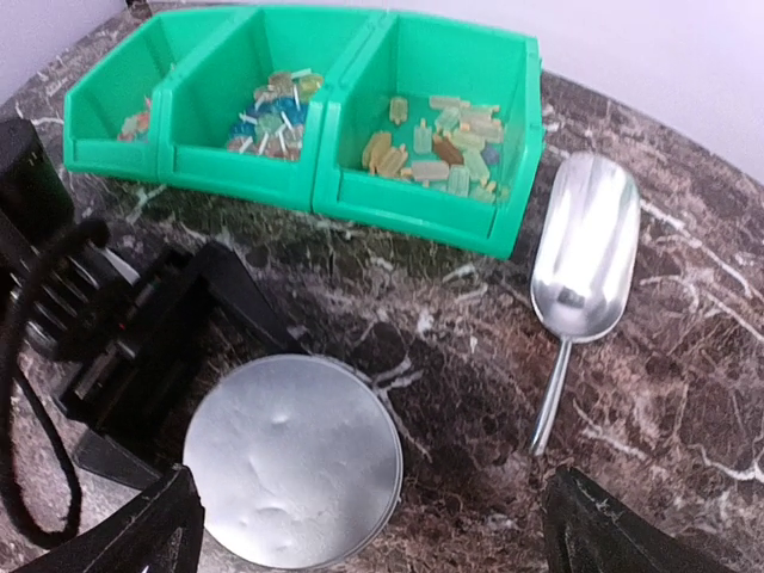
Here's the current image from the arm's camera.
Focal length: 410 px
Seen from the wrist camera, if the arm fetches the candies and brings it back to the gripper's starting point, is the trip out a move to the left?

no

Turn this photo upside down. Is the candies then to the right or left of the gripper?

left

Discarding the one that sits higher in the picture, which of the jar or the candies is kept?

the jar

